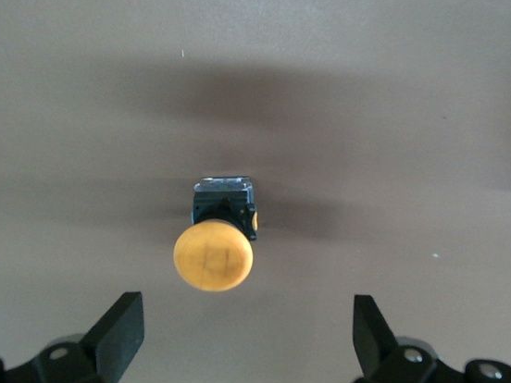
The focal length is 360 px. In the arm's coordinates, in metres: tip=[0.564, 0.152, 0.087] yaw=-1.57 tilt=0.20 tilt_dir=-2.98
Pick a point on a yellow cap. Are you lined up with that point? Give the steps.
Yellow cap: pixel (212, 254)
Spot straight below the gripper: (253, 244)
Gap right in the image ≈ -0.018 m
Gap up in the image ≈ 0.016 m (as if seen from straight overhead; perspective puts the point's pixel below the landing spot)
Image right, in the arm's axes = (cos(yaw), sin(yaw)) = (cos(-1.57), sin(-1.57)) = (0.001, -1.000)
Image up, in the arm's axes = (-sin(yaw), cos(yaw)) = (1.000, 0.001)
Move = gap right × image right + gap up × image up = -0.018 × (0.001, -1.000) + 0.016 × (1.000, 0.001) = (0.016, 0.018) m
New position = tip + move = (0.564, 0.152) + (0.016, 0.018) = (0.580, 0.170) m
Distance to move = √(0.016² + 0.018²) = 0.024 m
Lined up (within 0.02 m)? 0.024 ≥ 0.02, so no
